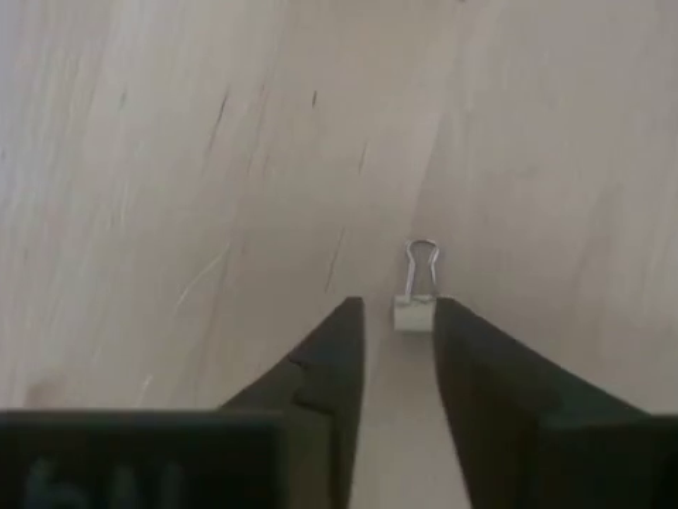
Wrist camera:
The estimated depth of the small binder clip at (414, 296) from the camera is 12.6 cm.
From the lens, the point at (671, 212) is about 11.8 cm away.
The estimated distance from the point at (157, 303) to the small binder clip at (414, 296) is 7.2 cm.
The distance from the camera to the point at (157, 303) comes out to 13.2 cm.
